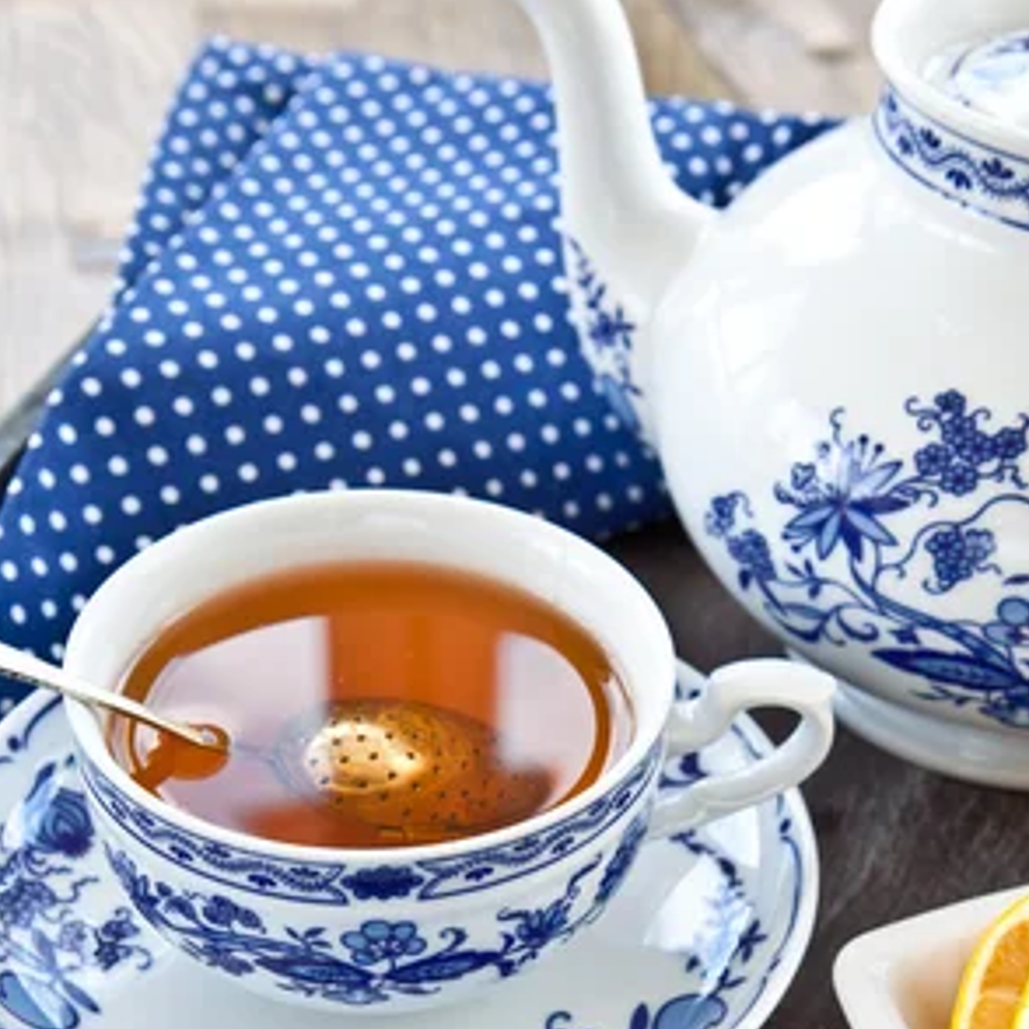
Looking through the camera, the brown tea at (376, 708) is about 63 centimeters away.
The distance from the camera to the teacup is 58 centimeters.
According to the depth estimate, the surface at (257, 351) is 72 centimeters from the camera.
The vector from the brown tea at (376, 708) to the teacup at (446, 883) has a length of 6 centimeters.
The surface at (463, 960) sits 60 centimeters from the camera.
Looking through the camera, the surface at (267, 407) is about 72 centimeters away.
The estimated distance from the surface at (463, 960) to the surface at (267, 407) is 17 centimeters.
